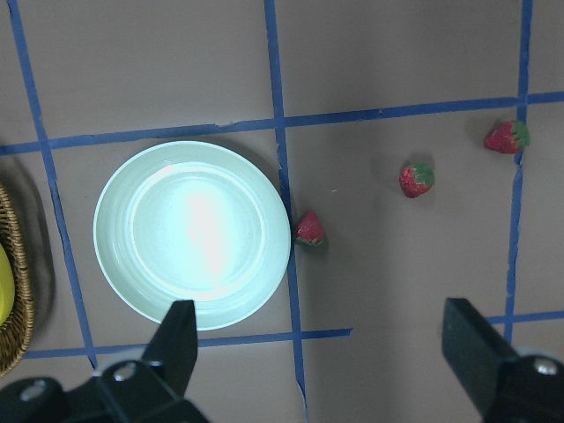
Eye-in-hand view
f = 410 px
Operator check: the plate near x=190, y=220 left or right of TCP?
Left.
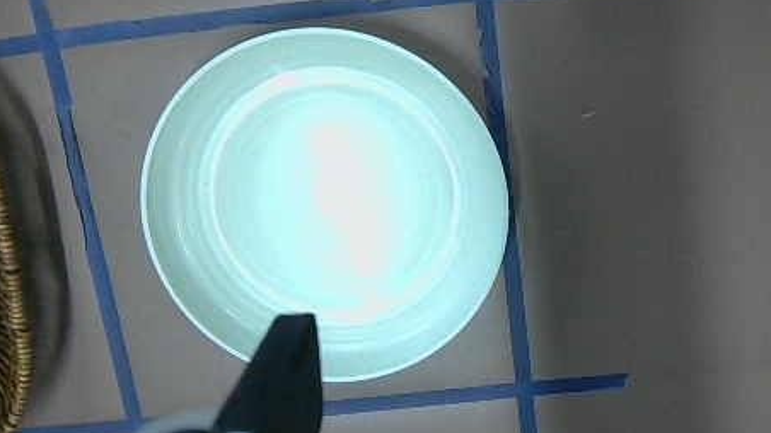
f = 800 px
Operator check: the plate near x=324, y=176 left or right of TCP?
Left.
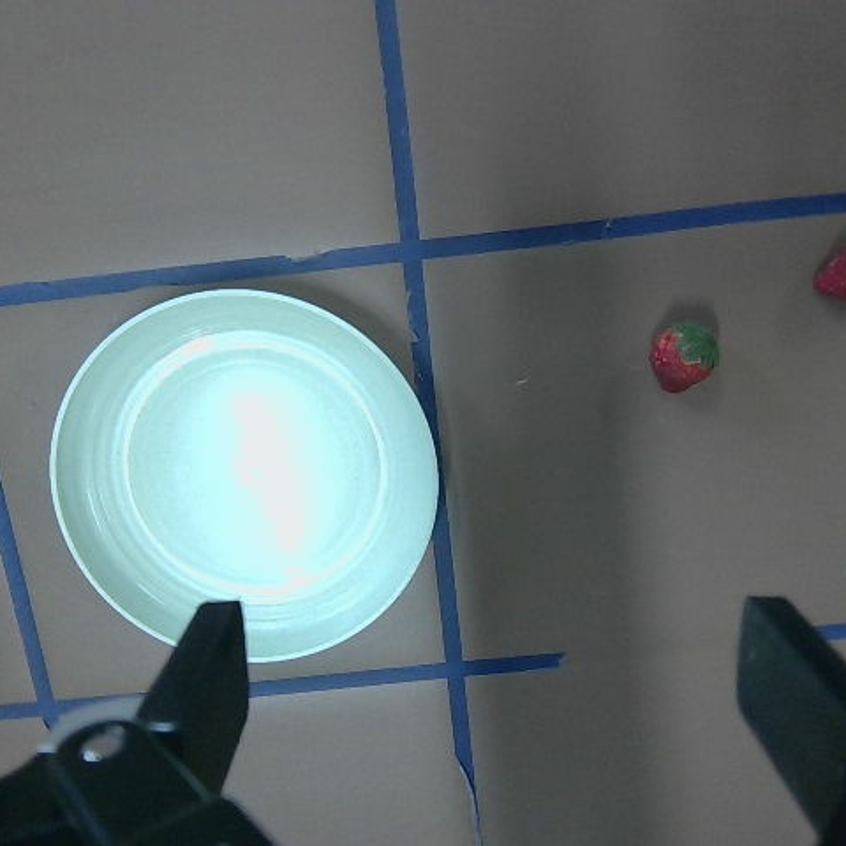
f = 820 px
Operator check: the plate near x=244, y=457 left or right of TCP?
Left.
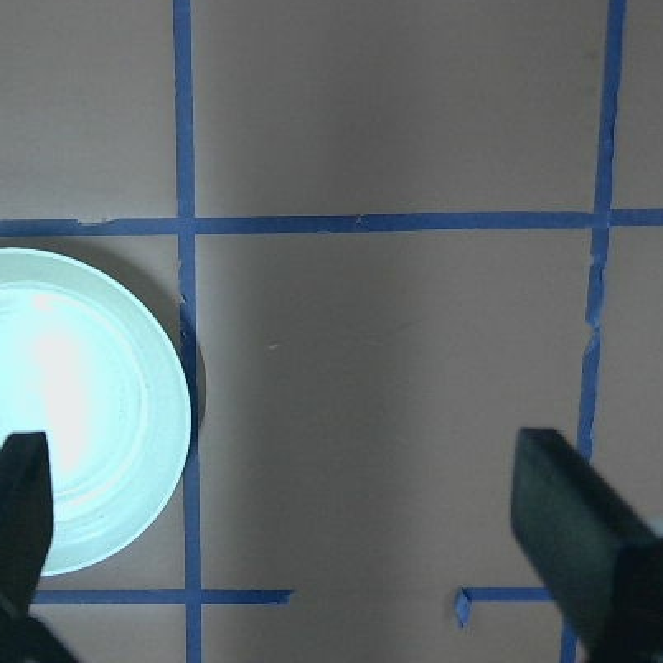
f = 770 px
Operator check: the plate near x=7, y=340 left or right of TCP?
Left.
